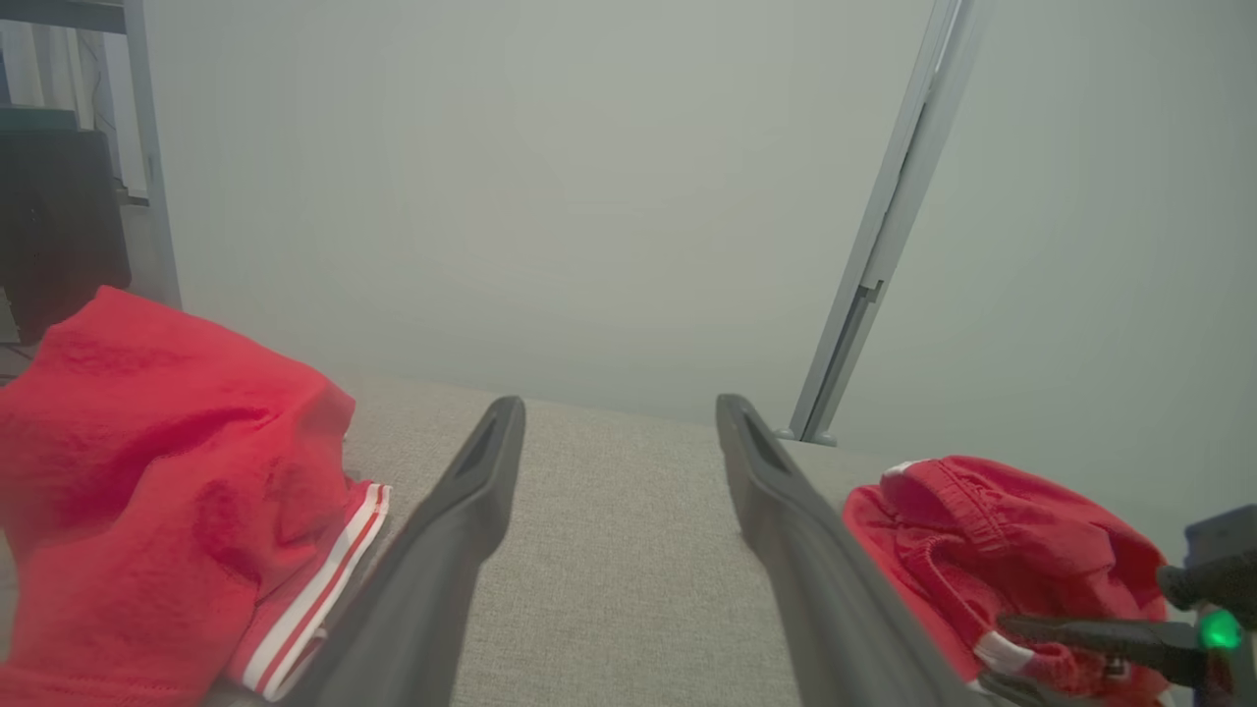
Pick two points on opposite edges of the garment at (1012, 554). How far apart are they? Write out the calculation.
Real span ≈ 10.6 cm
Endpoints: (993, 667), (1027, 474)
Apparent span = √((1027 − 993)² + (667 − 474)²) = 196 px
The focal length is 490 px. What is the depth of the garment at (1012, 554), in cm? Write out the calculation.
Depth = focal length × real span / apparent span = 490 × 10.6 / 196 = 26.5 cm
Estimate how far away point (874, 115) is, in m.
0.626
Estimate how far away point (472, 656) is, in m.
0.216
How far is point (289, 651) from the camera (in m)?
0.184
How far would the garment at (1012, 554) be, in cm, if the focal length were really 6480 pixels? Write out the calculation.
Depth = focal length × real span / apparent span = 6480 × 10.6 / 196 = 350.4 cm
